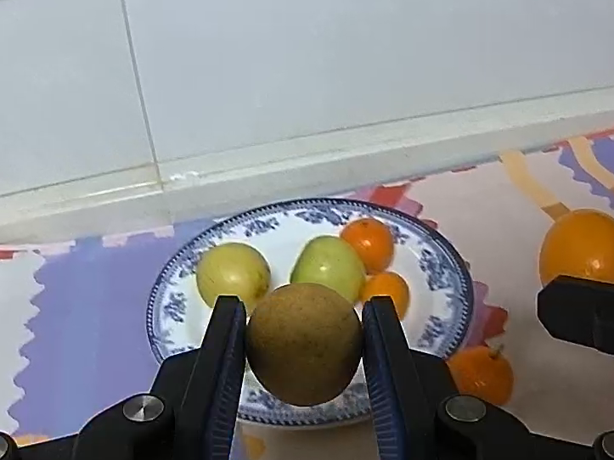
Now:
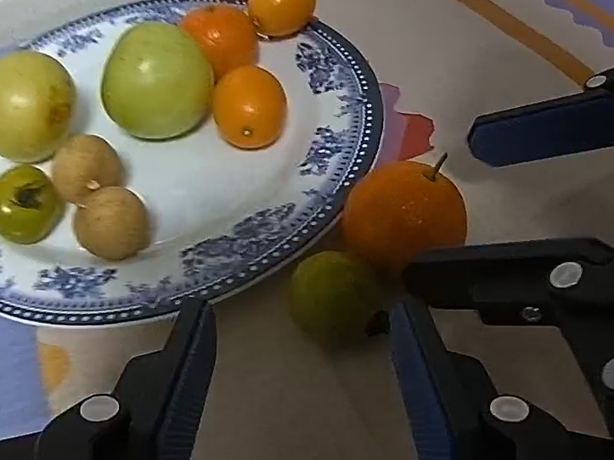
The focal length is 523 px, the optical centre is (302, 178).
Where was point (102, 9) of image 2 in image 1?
[277, 201]
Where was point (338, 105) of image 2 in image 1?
[445, 300]
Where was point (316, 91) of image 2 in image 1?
[431, 288]
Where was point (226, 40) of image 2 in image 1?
[374, 249]
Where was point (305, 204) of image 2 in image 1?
hidden
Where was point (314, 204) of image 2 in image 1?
hidden
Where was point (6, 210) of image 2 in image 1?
hidden
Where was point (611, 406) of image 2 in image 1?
on the gripper
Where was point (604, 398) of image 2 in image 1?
on the gripper
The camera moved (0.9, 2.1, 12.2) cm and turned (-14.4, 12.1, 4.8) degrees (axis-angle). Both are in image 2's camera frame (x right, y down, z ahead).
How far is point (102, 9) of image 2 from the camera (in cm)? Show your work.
Same point in image 1: (277, 201)
Lens distortion: too large to triangulate
Estimated depth ≈ 29.9 cm
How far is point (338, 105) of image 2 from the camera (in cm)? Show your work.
Same point in image 1: (445, 300)
Lens distortion: too large to triangulate
Estimated depth ≈ 22.4 cm
